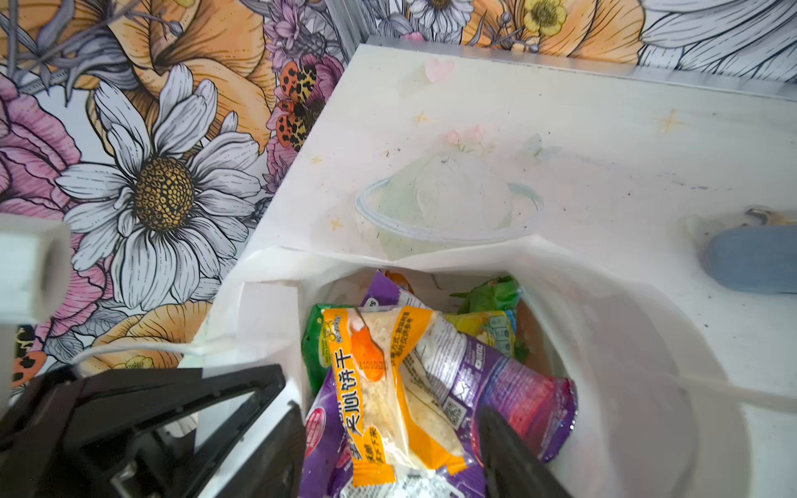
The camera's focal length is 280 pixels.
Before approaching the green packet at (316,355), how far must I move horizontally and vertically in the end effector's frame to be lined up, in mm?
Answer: 46 millimetres to the left; 45 millimetres down.
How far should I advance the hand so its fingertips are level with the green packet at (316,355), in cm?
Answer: 7.8 centimetres.
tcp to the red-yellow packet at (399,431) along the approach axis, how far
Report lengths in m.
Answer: 0.029 metres.
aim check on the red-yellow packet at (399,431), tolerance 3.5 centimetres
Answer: Nope.
